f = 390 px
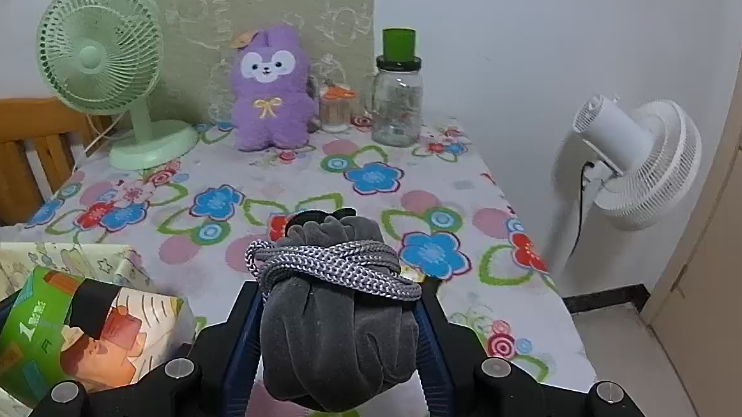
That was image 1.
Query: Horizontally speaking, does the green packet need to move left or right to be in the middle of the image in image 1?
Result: Right.
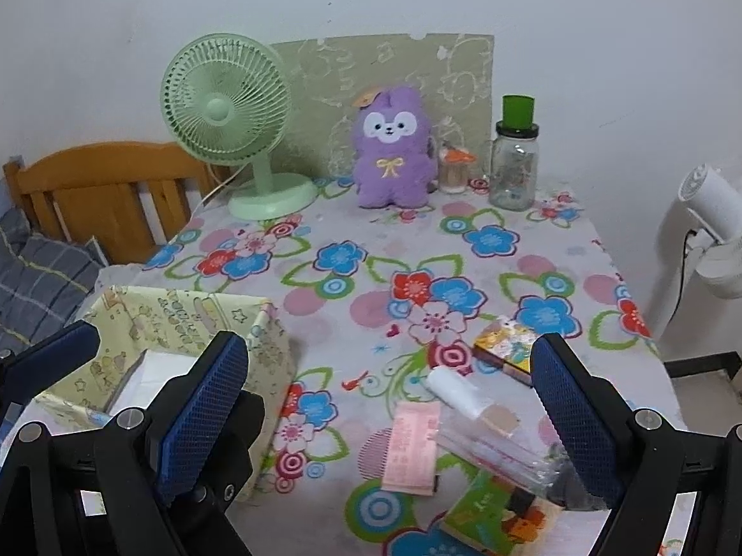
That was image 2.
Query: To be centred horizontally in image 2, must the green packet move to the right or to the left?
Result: Left.
